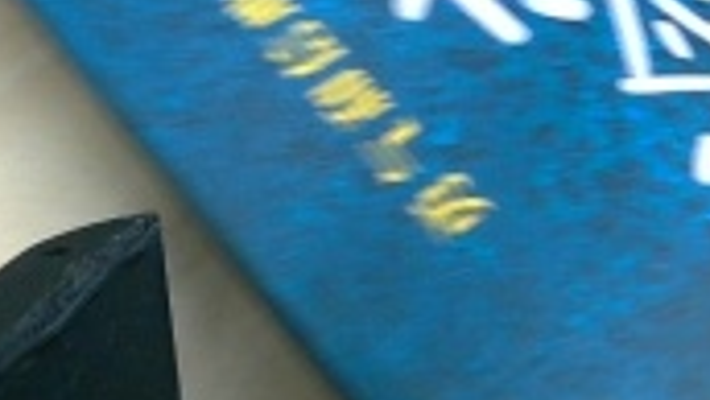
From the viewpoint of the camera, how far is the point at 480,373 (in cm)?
8.8

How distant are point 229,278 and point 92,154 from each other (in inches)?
1.23

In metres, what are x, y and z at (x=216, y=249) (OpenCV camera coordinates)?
(-0.021, 0.008, 0.145)

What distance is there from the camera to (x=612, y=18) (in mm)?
112

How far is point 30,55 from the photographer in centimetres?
16.2

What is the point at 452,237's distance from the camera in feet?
0.313

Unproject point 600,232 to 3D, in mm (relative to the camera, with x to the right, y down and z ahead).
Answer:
(27, 4, 95)

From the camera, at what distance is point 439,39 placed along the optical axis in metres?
0.109

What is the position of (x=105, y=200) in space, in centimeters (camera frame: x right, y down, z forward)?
(-3.8, 0.0, 15.0)

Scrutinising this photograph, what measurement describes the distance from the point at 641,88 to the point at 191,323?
7.6 cm

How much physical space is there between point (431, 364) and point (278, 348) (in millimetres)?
54

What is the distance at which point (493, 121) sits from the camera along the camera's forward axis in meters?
0.102

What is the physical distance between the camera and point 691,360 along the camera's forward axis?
0.287ft

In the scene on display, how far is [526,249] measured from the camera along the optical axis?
0.094 metres

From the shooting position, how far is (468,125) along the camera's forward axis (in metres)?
0.102
